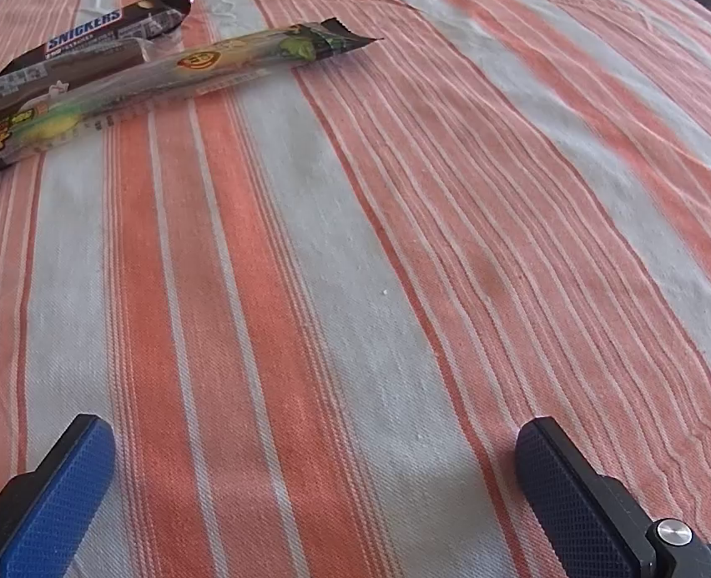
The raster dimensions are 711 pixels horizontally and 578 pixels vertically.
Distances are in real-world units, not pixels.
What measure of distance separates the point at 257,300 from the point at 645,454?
0.114 m

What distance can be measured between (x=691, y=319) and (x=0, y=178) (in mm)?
255

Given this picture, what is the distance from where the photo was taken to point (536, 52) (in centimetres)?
23.5

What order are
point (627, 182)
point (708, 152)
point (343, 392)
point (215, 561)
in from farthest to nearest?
1. point (708, 152)
2. point (627, 182)
3. point (343, 392)
4. point (215, 561)

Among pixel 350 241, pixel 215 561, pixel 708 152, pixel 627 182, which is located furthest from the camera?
pixel 708 152

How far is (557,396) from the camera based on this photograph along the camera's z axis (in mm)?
126

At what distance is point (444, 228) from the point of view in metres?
0.157

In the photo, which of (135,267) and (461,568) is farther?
(135,267)

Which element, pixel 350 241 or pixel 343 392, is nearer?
pixel 343 392

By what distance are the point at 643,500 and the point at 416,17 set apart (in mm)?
246

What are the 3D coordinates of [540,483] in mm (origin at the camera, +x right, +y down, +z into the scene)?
(40, 41, 100)

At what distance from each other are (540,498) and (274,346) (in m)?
0.075

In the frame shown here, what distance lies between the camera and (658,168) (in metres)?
0.187

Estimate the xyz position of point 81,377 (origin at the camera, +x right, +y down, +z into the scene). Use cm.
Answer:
(-7.2, 2.4, 12.0)

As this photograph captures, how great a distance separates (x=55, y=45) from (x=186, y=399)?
0.626 feet

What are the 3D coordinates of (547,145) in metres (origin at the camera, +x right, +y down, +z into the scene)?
(0.076, -0.055, 0.187)

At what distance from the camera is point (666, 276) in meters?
0.152

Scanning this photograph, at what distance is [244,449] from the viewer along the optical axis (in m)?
0.114

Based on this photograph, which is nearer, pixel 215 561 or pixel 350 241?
pixel 215 561

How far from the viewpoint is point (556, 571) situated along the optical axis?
99 millimetres

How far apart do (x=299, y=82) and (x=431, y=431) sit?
0.153 meters

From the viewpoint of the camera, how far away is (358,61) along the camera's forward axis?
0.216m

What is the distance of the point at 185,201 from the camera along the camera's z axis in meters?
0.159
